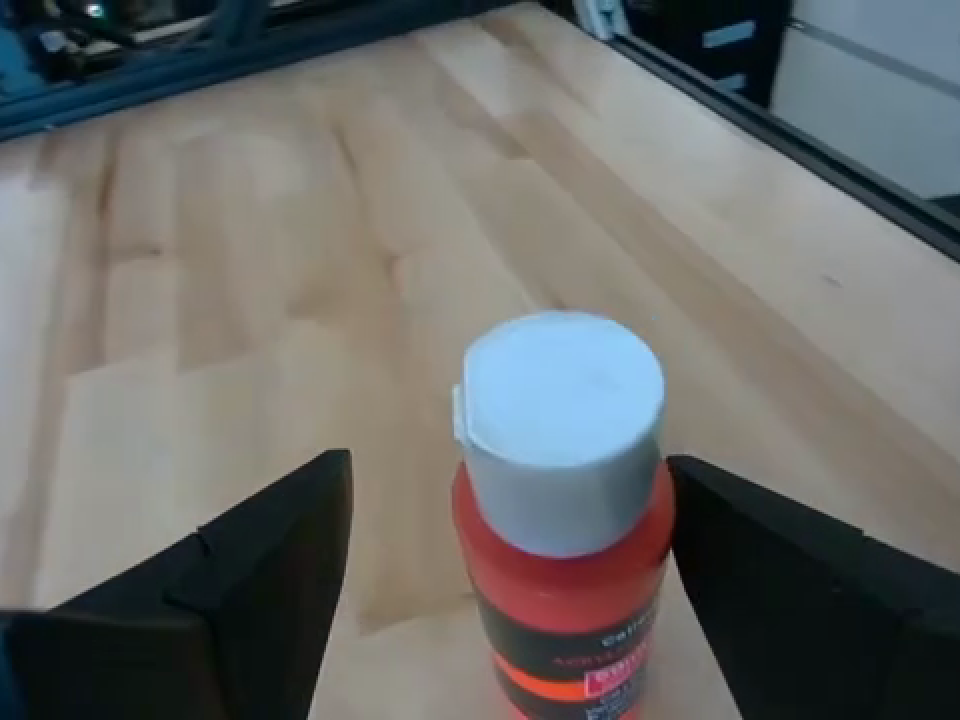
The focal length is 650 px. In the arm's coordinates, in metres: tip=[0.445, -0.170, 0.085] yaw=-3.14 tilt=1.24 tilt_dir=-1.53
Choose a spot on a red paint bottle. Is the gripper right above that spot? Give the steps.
Red paint bottle: at (565, 523)
Where the gripper would land: (509, 478)
Offset right in the image ≈ 0.006 m
Offset up in the image ≈ -0.022 m
Image right, in the arm's axes = (cos(yaw), sin(yaw)) = (cos(-3.14), sin(-3.14)) = (-1.000, -0.002)
Image up, in the arm's axes = (-sin(yaw), cos(yaw)) = (0.002, -1.000)
Move = offset right * image right + offset up * image up = 0.006 * (-1.000, -0.002) + (-0.022) * (0.002, -1.000) = (-0.006, 0.022) m
New position = tip + move = (0.445, -0.170) + (-0.006, 0.022) = (0.439, -0.148) m
Distance to move = sqrt((-0.006)^2 + 0.022^2) = 0.023 m
Lined up (within 0.02 m)? 0.023 >= 0.02, so no
